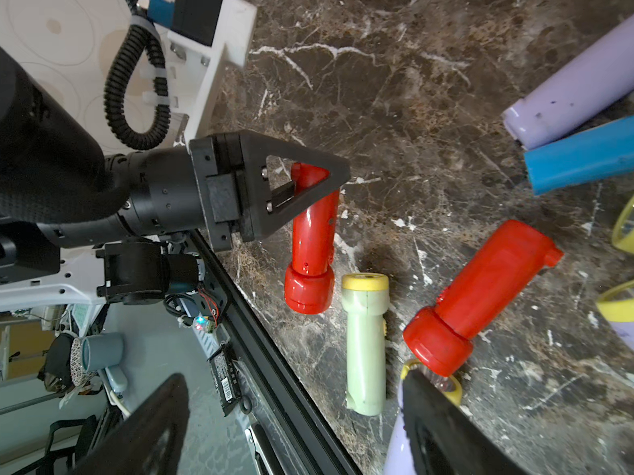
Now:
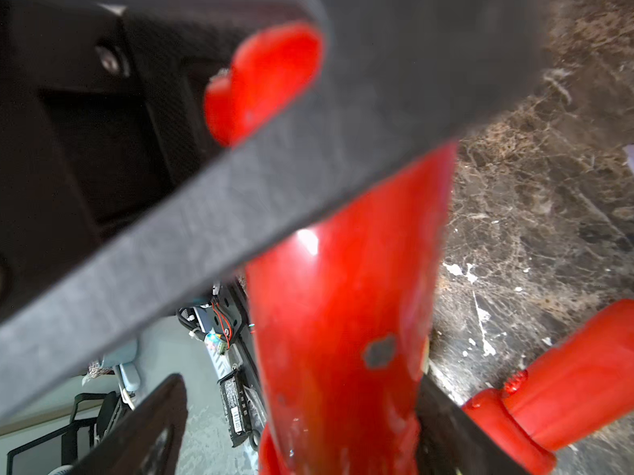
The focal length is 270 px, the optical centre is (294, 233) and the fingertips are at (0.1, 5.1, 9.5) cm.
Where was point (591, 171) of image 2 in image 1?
[486, 135]
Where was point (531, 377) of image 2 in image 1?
[451, 288]
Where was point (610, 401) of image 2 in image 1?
[500, 290]
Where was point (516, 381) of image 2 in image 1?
[442, 293]
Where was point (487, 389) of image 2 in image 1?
[425, 307]
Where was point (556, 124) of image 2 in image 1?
[462, 102]
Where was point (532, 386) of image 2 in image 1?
[452, 294]
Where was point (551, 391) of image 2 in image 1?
[463, 294]
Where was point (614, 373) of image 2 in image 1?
[500, 269]
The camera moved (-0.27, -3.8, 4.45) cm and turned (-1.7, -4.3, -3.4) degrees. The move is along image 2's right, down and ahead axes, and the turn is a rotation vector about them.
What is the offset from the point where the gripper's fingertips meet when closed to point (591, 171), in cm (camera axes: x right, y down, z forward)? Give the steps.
In image 1: (486, 135)
Lens distortion: small
With the camera's turn undone = (486, 135) rotated by (1.7, 4.3, 3.4) degrees = (527, 133)
Shift in x = 527 - 591 = -64 px
Pixels from centre = 527 - 294 = 233 px
Depth = (focal length * move right - pixels from centre * move ahead) / shift = (270 * (-0.27) - 233 * 4.45) / (-64) = (-72.9 - 1036.85) / (-64) = -1109.75 / (-64) = 17.3 cm
Right of the camera ≈ 19.2 cm
Down from the camera ≈ -3.7 cm
Offset = (right, down, depth) - fingertips = (19.2, -3.7, 17.3) - (0.1, 5.1, 9.5) = (19.1, -8.8, 7.8) cm
If I closed now, would that point be between the fingertips? no
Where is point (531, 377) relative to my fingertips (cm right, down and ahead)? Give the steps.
In image 1: (451, 288)
Lens distortion: small
With the camera's turn undone = (451, 288) rotated by (1.7, 4.3, 3.4) degrees = (475, 292)
Shift in y = 292 - 377 = -85 px
Pixels from centre = 292 - 233 = 59 px
Depth = (focal length * move down - pixels from centre * move ahead) / shift = (270 * (-3.8) - 59 * 4.45) / (-85) = (-1026 - 262.55) / (-85) = -1288.55 / (-85) = 15.2 cm
Right of the camera ≈ 13.4 cm
Down from the camera ≈ 7.6 cm
Offset = (right, down, depth) - fingertips = (13.4, 7.6, 15.2) - (0.1, 5.1, 9.5) = (13.3, 2.5, 5.7) cm
If I closed now, would that point be between the fingertips? no
